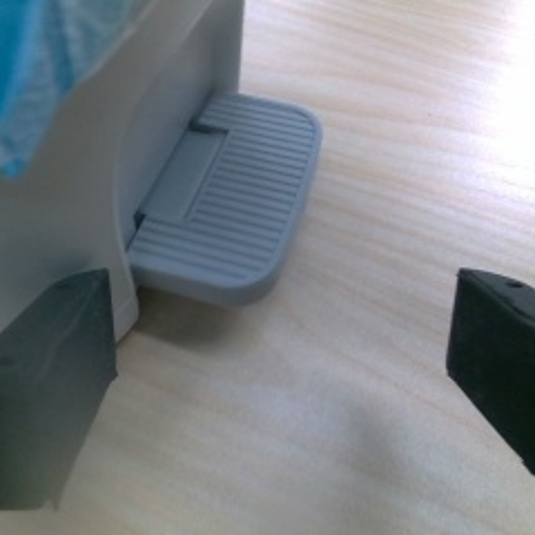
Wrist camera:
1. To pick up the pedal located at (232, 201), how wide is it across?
1.6 in.
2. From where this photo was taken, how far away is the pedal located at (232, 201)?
5.2 in.
